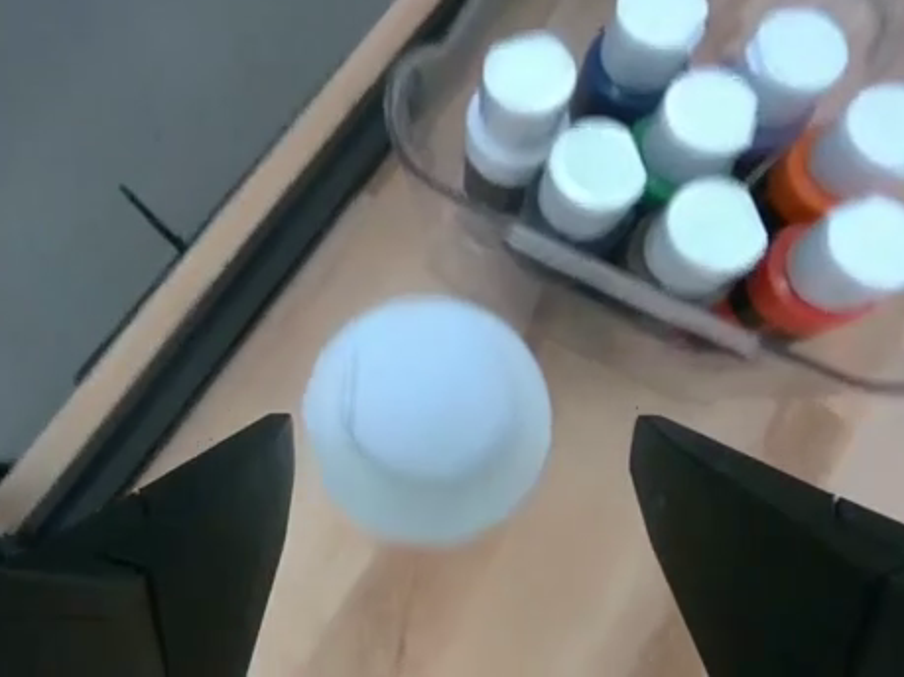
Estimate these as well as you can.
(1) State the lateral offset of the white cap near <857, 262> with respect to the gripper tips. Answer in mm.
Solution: Right: 102 mm
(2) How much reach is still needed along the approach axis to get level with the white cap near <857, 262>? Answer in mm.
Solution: 63 mm
